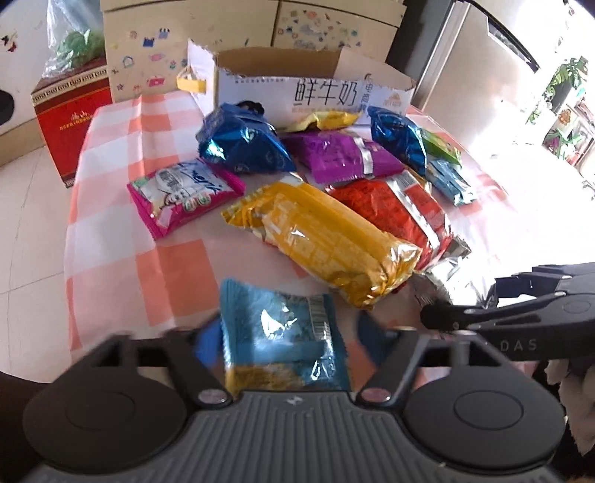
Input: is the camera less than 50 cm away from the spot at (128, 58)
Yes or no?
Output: Yes
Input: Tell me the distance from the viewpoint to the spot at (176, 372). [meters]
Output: 0.069
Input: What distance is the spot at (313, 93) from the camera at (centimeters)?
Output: 27.2
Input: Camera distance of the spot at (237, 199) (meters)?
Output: 0.224
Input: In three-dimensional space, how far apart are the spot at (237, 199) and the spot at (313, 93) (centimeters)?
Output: 15.6
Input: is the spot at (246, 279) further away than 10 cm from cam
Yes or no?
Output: Yes
